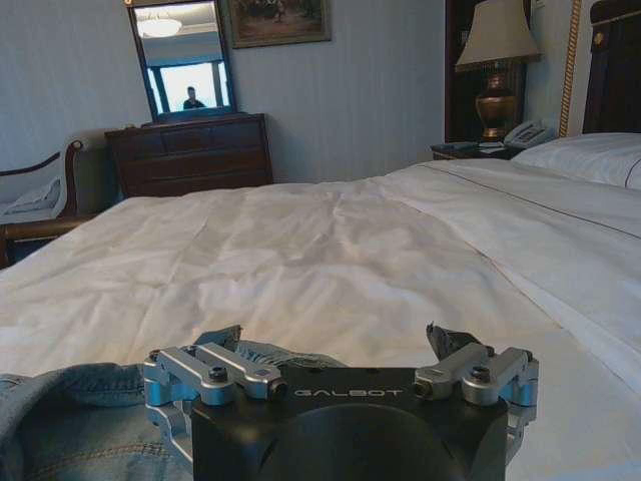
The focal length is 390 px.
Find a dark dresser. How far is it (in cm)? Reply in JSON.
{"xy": [216, 152], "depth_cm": 290.9}
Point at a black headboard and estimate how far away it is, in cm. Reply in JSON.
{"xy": [613, 107], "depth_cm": 162.4}
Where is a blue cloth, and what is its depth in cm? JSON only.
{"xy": [74, 425], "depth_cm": 40.0}
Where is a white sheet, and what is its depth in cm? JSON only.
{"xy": [335, 270], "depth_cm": 69.8}
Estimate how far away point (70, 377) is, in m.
0.410
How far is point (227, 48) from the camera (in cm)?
309.8
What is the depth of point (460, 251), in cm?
73.2
